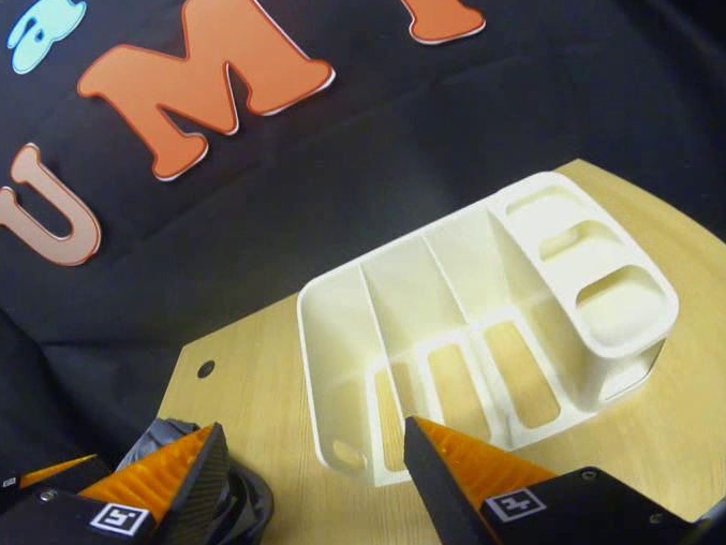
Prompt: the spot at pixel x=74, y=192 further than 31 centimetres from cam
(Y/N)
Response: Y.

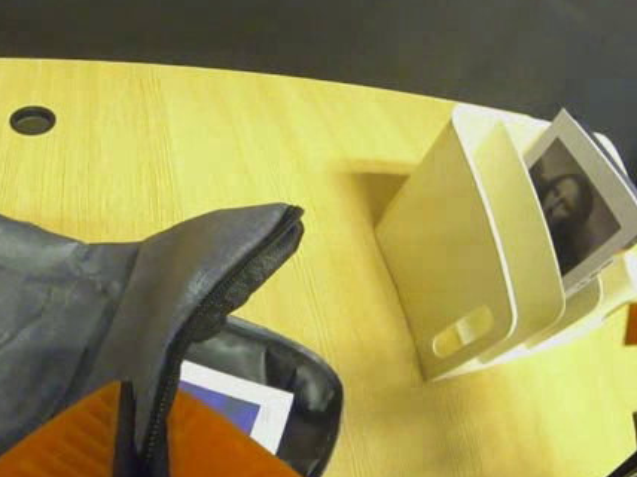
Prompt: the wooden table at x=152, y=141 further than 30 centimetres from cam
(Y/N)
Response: Y.

